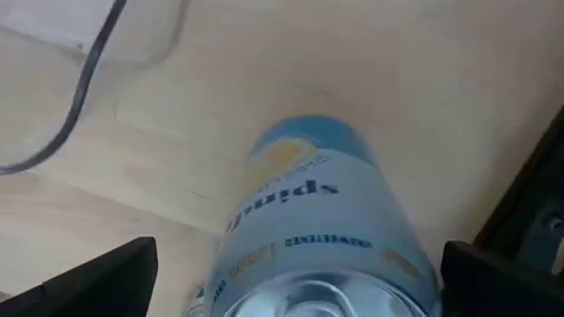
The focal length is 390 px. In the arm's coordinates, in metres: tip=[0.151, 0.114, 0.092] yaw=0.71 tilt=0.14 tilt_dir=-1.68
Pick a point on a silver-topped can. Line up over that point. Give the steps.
Silver-topped can: at (317, 284)
Going straight down, the gripper lands at: (303, 250)
Error right in the image ~ 0.003 m
Error up in the image ~ 0.002 m
Image right, in the arm's axes = (cos(yaw), sin(yaw)) = (cos(0.71), sin(0.71)) = (0.758, 0.652)
Image up, in the arm's axes = (-sin(yaw), cos(yaw)) = (-0.652, 0.758)
Move = error right * image right + error up * image up = 0.003 * (0.758, 0.652) + 0.002 * (-0.652, 0.758) = (0.001, 0.003) m
Goal = tip + move = (0.151, 0.114) + (0.001, 0.003) = (0.152, 0.117) m
Length of the move = sqrt(0.001**2 + 0.003**2) = 0.003 m
Lined up already (within 0.02 m)? 0.003 < 0.02, so yes
